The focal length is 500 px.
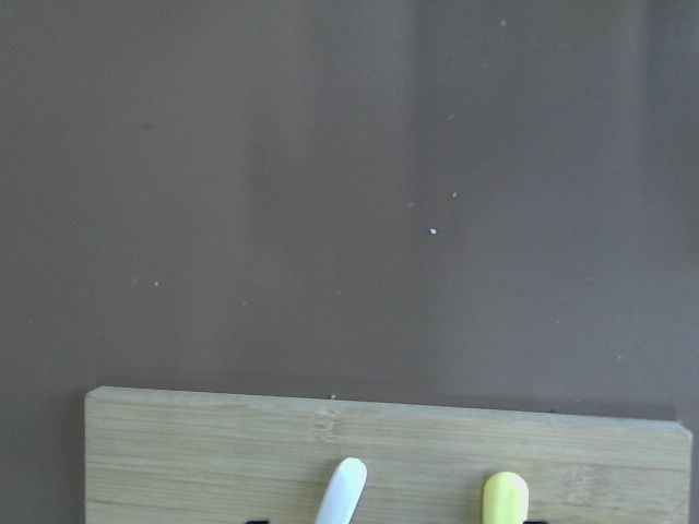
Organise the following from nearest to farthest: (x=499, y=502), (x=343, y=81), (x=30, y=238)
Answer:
(x=499, y=502) < (x=343, y=81) < (x=30, y=238)

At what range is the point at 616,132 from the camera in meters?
0.27

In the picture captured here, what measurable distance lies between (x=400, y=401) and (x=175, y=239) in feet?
0.53

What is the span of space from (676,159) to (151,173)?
293 millimetres

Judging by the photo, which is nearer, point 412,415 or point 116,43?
point 412,415

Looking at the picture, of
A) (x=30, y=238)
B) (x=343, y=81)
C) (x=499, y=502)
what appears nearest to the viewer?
(x=499, y=502)

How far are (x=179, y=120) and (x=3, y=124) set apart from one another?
11.7cm

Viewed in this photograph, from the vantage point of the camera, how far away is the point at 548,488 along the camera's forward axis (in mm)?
261

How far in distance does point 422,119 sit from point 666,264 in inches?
5.95

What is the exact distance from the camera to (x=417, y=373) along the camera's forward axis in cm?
28.5

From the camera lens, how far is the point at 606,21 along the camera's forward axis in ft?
0.87

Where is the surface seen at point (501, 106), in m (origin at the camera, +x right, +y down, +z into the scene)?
(0.082, -0.084, 0.274)

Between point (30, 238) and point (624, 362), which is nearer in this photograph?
point (624, 362)

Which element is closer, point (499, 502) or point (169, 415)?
point (499, 502)

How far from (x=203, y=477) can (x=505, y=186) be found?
0.23 meters

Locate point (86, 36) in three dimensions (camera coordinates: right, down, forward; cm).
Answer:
(-16.0, -13.6, 30.5)

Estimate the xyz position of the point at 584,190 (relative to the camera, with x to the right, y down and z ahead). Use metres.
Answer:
(0.125, -0.037, 0.270)

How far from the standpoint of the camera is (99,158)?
0.31 meters

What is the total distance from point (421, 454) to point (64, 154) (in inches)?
10.82

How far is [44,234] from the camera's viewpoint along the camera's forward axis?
0.31 meters

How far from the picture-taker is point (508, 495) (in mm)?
256

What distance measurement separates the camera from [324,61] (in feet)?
0.94

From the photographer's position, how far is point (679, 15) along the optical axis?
10.28 inches
